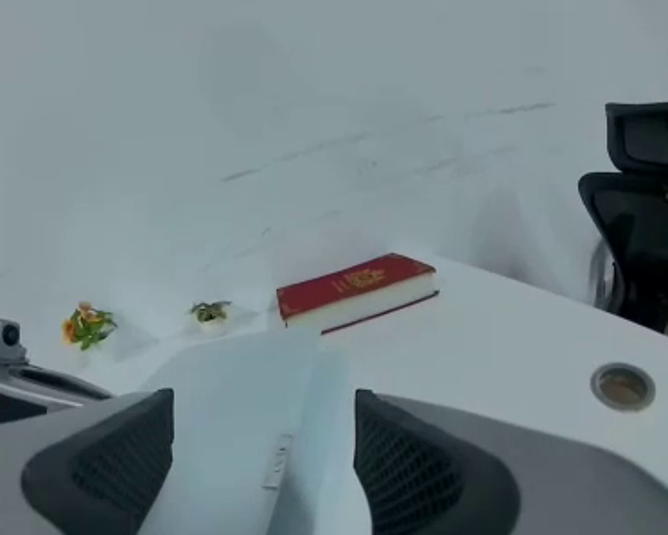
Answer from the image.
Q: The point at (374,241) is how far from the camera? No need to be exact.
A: about 61 cm
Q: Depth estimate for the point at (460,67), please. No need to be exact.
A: about 58 cm
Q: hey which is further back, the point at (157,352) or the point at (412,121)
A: the point at (412,121)
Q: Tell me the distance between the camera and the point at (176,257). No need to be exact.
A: about 51 cm
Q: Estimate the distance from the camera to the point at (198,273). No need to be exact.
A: about 53 cm
